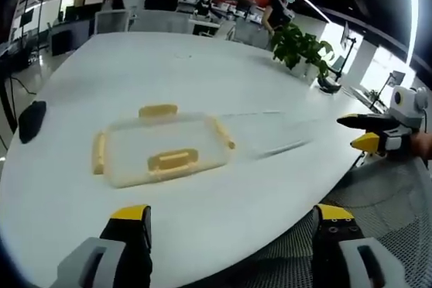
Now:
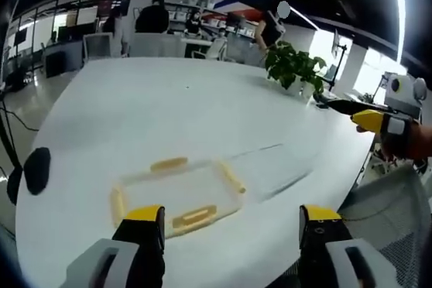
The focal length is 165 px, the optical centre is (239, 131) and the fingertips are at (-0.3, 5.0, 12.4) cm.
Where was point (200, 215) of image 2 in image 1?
[178, 158]
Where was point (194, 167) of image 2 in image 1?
[185, 119]
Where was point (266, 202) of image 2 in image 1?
[257, 161]
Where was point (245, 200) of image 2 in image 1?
[234, 156]
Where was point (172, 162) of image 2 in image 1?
[161, 109]
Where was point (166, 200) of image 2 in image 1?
[148, 145]
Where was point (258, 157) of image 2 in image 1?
[253, 120]
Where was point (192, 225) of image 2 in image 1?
[170, 171]
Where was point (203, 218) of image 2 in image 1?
[182, 164]
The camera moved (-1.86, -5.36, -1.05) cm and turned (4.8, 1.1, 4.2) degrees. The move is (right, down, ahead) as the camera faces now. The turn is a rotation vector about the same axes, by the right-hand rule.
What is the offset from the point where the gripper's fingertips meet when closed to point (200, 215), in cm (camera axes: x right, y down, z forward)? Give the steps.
Same point in image 1: (178, 158)
Lens distortion: too large to triangulate
Depth ≈ 17.8 cm
Right of the camera ≈ -4.7 cm
Down from the camera ≈ 10.2 cm
From the fingertips = (right, down, depth) − fingertips = (-4.7, 10.2, 17.8) − (-0.3, 5.0, 12.4) = (-4.4, 5.2, 5.4) cm
Between the fingers? no
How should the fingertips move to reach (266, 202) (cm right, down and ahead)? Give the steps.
Same point in image 1: (257, 161)
Lens distortion: too large to triangulate
Depth ≈ 25.8 cm
Right of the camera ≈ 4.7 cm
Down from the camera ≈ 12.0 cm
From the fingertips = (right, down, depth) − fingertips = (4.7, 12.0, 25.8) − (-0.3, 5.0, 12.4) = (5.0, 7.0, 13.4) cm
Between the fingers? no
